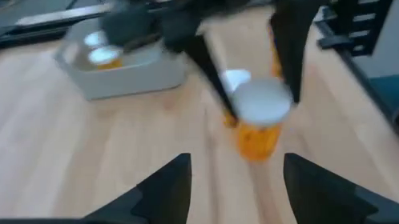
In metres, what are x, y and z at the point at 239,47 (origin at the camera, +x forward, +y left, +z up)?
(0.492, -0.077, 0.122)

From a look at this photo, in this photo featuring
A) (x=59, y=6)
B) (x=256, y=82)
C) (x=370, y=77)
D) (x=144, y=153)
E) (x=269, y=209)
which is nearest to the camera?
(x=256, y=82)

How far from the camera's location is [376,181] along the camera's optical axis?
261 mm

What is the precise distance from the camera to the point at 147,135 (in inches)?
14.51

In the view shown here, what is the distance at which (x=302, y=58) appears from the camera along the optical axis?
0.18 m

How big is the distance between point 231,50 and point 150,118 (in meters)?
0.21

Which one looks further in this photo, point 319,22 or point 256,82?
point 319,22

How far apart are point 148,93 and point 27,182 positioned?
0.21 metres

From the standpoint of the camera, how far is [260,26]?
0.54 m

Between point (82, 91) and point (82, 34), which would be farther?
point (82, 34)

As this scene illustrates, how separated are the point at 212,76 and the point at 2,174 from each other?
349mm

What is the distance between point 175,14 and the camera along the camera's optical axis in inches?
6.32

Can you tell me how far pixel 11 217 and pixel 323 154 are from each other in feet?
1.23

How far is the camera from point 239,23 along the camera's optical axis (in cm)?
56.0

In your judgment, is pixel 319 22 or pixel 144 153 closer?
pixel 144 153

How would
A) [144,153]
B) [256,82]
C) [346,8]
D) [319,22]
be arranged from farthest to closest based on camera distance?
[346,8]
[319,22]
[144,153]
[256,82]

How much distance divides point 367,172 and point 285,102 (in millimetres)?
168

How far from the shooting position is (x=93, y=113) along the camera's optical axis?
1.392 feet

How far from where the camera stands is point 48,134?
1.330ft

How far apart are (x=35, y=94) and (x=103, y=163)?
24.7 cm

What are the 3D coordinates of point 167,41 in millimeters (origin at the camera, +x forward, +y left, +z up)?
(159, 19, 43)

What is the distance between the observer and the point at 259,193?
10.91 inches

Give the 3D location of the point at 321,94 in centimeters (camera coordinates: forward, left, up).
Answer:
(36.7, -17.8, 2.5)
